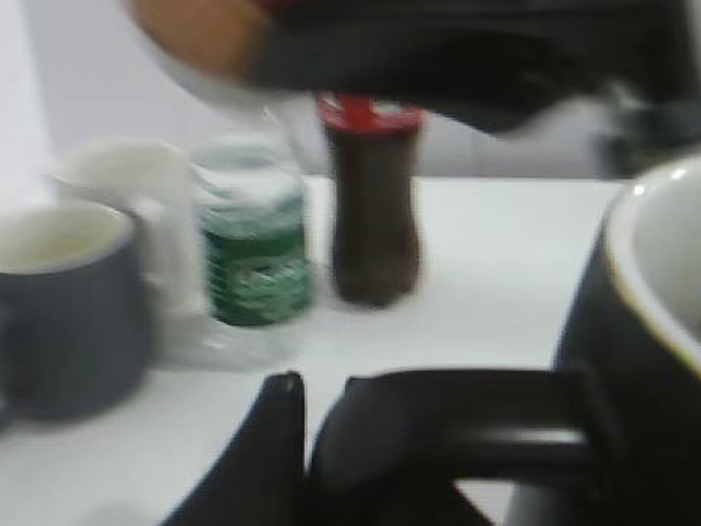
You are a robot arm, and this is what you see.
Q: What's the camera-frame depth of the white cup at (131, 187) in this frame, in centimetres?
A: 40.9 cm
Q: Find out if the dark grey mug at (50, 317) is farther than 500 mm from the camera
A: no
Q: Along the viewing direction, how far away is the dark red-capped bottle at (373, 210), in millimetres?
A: 423 mm
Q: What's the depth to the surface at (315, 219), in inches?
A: 22.2 in
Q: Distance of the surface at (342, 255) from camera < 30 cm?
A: no
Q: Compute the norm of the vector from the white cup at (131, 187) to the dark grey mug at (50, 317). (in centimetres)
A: 10.6 cm
